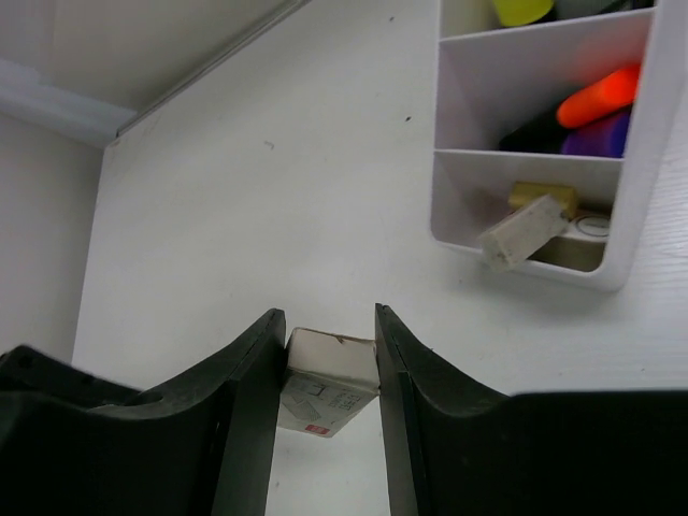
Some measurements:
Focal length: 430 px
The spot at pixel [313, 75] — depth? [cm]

45.5 cm.

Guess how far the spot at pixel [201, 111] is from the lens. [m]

0.601 m.

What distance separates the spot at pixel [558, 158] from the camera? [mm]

189 mm.

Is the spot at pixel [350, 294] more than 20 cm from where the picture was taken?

Yes.

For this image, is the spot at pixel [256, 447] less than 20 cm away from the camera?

Yes.

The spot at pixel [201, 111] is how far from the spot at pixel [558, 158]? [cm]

53.8 cm.

